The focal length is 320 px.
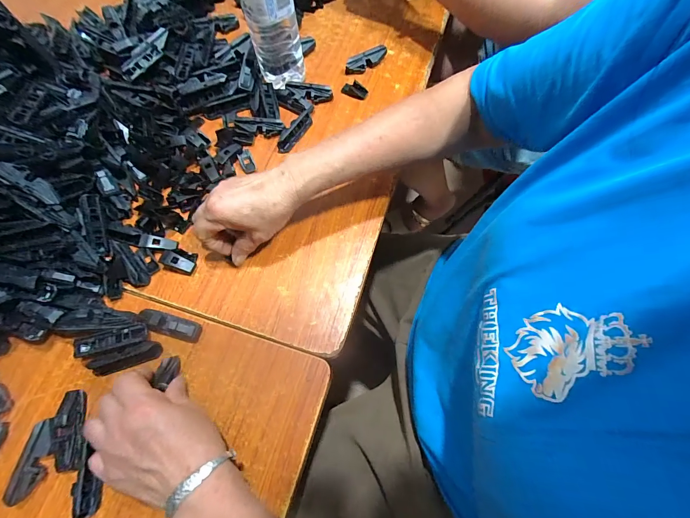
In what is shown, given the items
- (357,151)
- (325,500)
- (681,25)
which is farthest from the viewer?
(325,500)

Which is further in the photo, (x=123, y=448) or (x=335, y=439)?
(x=335, y=439)

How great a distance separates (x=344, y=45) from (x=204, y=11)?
271mm

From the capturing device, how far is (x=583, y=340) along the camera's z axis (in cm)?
18.1

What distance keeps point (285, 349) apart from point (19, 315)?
29.2cm

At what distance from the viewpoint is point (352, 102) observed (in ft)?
1.616

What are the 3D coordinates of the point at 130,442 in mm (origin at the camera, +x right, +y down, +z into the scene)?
(-174, 149, 260)

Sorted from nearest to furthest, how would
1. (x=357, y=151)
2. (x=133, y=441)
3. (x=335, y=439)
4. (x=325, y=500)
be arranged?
1. (x=133, y=441)
2. (x=357, y=151)
3. (x=325, y=500)
4. (x=335, y=439)

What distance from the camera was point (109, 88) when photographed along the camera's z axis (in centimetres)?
49.9

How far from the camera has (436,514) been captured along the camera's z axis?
1.101 ft

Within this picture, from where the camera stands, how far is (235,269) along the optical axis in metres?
0.396

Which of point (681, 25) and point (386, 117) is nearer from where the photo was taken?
point (681, 25)

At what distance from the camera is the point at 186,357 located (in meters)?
0.361

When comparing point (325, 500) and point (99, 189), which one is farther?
point (99, 189)

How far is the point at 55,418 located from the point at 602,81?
21.64 inches

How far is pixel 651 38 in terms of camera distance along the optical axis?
7.14 inches

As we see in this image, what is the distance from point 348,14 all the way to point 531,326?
612mm

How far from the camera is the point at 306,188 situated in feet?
1.078

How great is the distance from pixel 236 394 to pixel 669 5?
1.442ft

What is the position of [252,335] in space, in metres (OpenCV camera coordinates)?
(-0.105, 0.087, 0.364)

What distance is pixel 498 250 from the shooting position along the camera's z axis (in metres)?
0.253

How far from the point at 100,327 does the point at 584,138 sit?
0.481 meters

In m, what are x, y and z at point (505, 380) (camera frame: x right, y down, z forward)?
(0.111, 0.084, 0.221)
